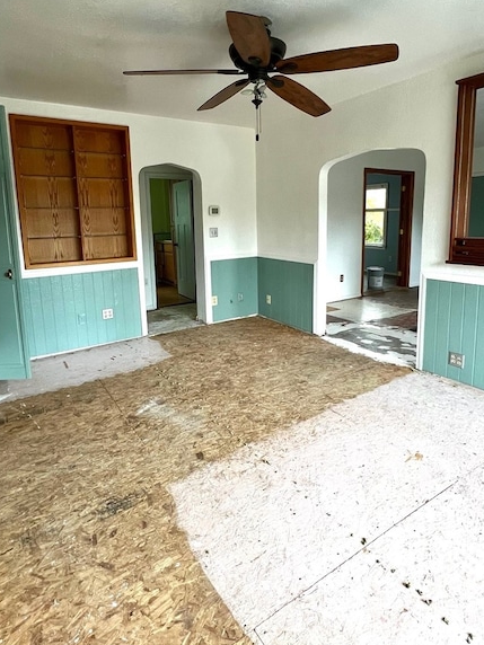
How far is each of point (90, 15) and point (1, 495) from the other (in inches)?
112

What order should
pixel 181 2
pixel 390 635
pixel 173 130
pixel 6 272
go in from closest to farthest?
pixel 390 635 < pixel 181 2 < pixel 6 272 < pixel 173 130

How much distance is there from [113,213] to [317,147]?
8.39 ft

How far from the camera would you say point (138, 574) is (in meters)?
1.74

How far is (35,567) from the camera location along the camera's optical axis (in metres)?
1.77

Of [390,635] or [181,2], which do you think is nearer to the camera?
[390,635]

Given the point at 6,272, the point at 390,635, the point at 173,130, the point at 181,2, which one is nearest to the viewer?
the point at 390,635

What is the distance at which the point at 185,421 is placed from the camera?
9.50 ft

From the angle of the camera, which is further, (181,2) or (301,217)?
(301,217)

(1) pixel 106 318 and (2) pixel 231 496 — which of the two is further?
(1) pixel 106 318

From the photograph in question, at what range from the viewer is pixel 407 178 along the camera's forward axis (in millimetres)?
6776

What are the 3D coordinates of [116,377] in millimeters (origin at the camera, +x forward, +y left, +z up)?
(3685, 1191, -479)

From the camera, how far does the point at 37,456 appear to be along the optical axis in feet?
8.31

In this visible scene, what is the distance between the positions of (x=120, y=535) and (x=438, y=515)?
153 centimetres

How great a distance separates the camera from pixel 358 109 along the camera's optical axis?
372 cm

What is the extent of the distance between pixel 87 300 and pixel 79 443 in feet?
7.23

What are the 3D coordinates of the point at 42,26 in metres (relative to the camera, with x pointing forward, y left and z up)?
(2.22, 1.30, 1.93)

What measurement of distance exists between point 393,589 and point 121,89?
4080mm

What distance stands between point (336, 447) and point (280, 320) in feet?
9.66

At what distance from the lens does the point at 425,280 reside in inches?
136

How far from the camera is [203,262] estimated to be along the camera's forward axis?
5157 millimetres

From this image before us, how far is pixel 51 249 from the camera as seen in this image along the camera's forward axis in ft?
13.8

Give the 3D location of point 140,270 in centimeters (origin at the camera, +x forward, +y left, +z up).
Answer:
(470, 127, 70)
